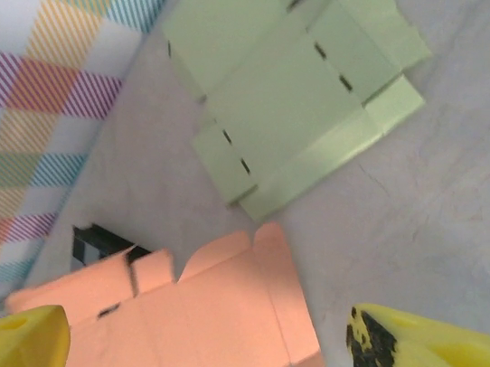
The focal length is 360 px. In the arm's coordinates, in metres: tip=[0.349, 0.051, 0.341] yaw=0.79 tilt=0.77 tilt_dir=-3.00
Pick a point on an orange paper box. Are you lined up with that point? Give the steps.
Orange paper box: pixel (187, 333)
Where the gripper would land, going straight down: (407, 216)
Gap right in the picture: about -0.167 m
Gap up in the picture: about -0.110 m
Picture right, in the arm's axes = (cos(yaw), sin(yaw)) = (cos(0.79), sin(0.79)) = (0.704, 0.710)
Picture up, in the arm's axes = (-sin(yaw), cos(yaw)) = (-0.710, 0.704)
Move = gap right * picture right + gap up * picture up = -0.167 * (0.704, 0.710) + (-0.110) * (-0.710, 0.704) = (-0.039, -0.196) m
Goal = tip + move = (0.349, 0.051) + (-0.039, -0.196) = (0.310, -0.145) m
Length of the move = sqrt((-0.039)^2 + (-0.196)^2) = 0.200 m
Lined up (within 0.02 m)? 0.200 >= 0.02, so no
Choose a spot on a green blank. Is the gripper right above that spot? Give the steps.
Green blank: pixel (287, 98)
Where the gripper would land, going straight down: (407, 216)
Gap right in the picture: about -0.115 m
Gap up in the picture: about 0.129 m
Picture right, in the arm's axes = (cos(yaw), sin(yaw)) = (cos(0.79), sin(0.79)) = (0.704, 0.710)
Picture up, in the arm's axes = (-sin(yaw), cos(yaw)) = (-0.710, 0.704)
Move = gap right * picture right + gap up * picture up = -0.115 * (0.704, 0.710) + 0.129 * (-0.710, 0.704) = (-0.173, 0.009) m
Goal = tip + move = (0.349, 0.051) + (-0.173, 0.009) = (0.176, 0.060) m
Length of the move = sqrt((-0.173)^2 + 0.009^2) = 0.173 m
Lined up (within 0.02 m)? 0.173 >= 0.02, so no
